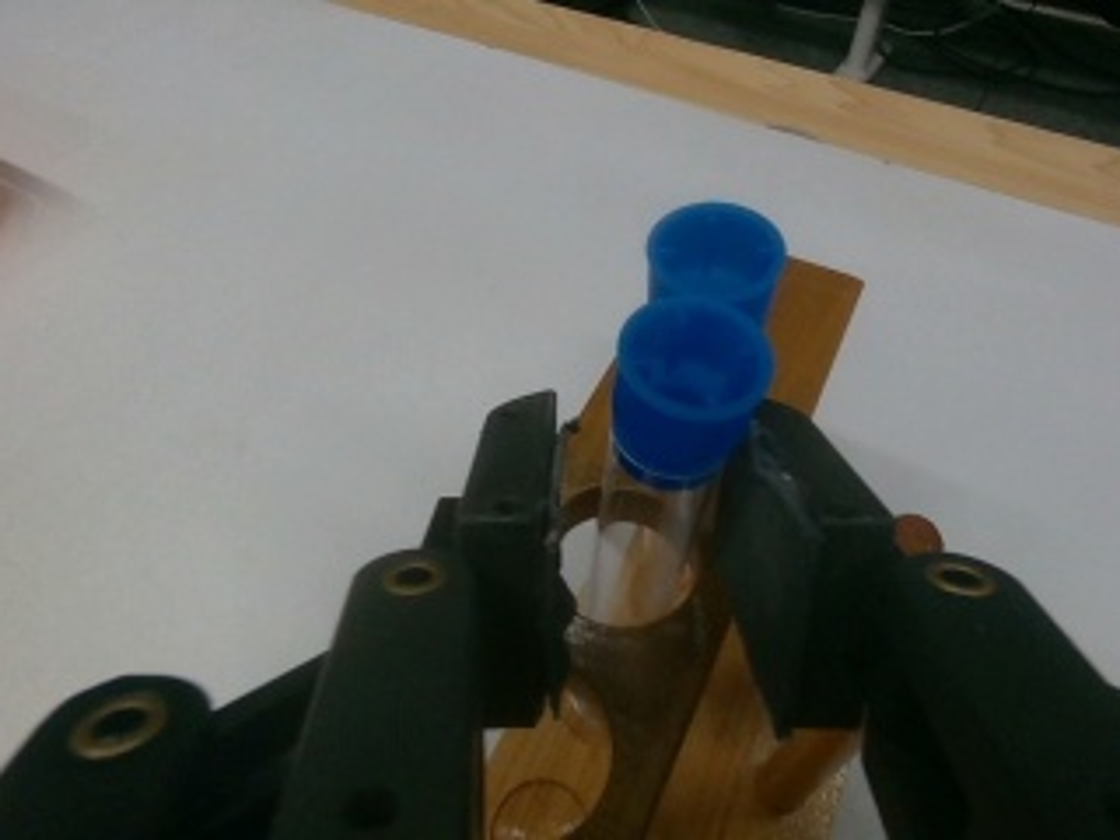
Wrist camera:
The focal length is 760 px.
(1) Set the gripper width for the blue cap @ (694, 379): how wide is it? Tell me briefly.
Solution: The physical width of the blue cap @ (694, 379) comes out to 1.2 centimeters.
